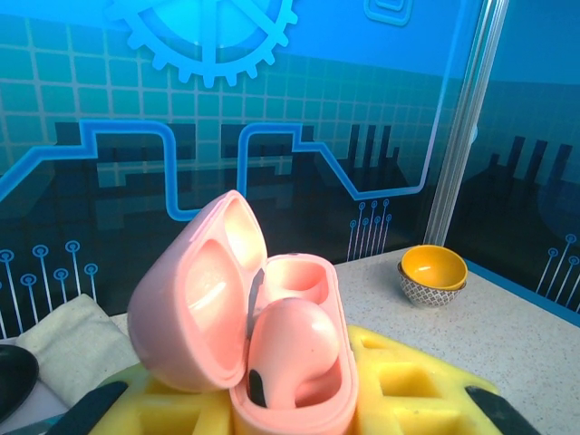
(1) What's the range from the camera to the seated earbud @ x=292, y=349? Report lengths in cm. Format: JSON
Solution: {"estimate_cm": 5.9}
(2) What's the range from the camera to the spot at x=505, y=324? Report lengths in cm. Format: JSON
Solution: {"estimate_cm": 61.0}
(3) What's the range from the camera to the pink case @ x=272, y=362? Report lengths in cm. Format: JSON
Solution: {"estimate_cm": 5.9}
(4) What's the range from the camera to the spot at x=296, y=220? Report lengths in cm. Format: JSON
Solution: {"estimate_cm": 67.8}
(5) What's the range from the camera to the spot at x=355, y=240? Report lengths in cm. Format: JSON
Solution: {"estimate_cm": 78.6}
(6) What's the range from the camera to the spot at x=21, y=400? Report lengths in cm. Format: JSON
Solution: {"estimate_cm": 38.1}
